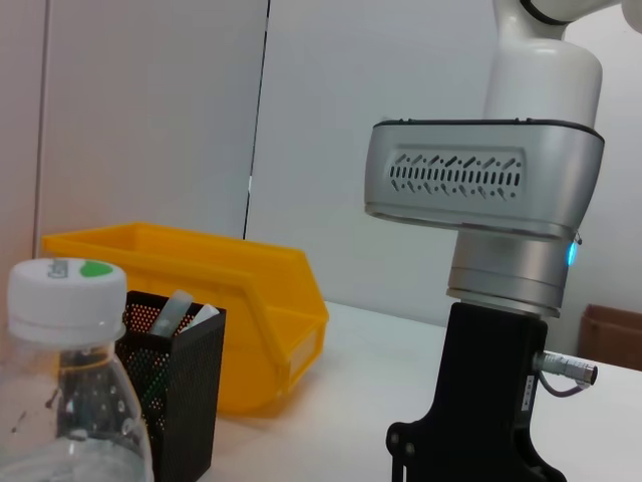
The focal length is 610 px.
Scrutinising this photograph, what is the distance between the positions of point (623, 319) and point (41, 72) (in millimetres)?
2472

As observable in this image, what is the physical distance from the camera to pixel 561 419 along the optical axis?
1.863 feet

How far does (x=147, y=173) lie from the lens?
675mm

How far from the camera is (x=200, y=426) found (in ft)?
1.25

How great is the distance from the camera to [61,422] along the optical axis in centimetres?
16.6

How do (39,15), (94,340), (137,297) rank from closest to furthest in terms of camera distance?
(94,340) < (137,297) < (39,15)

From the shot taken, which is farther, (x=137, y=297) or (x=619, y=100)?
(x=619, y=100)

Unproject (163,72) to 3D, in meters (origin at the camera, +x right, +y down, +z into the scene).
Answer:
(-0.165, -0.187, 0.671)

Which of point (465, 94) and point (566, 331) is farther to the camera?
point (566, 331)

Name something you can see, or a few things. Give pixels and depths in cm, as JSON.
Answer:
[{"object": "bottle cap", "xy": [65, 291], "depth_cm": 16.3}, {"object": "bin", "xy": [212, 291], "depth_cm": 46.2}, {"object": "pen holder", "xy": [172, 393], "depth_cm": 33.6}]

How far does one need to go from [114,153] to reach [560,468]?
19.38 inches

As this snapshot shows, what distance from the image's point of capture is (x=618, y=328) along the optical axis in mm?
2286

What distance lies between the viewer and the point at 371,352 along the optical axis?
68.3 cm

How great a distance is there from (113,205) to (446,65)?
458 millimetres

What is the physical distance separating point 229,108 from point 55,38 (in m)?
0.31

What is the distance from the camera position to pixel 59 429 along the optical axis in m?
0.17

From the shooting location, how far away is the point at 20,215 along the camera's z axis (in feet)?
1.72

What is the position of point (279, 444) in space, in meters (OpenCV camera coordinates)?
(-0.026, 0.149, 0.456)
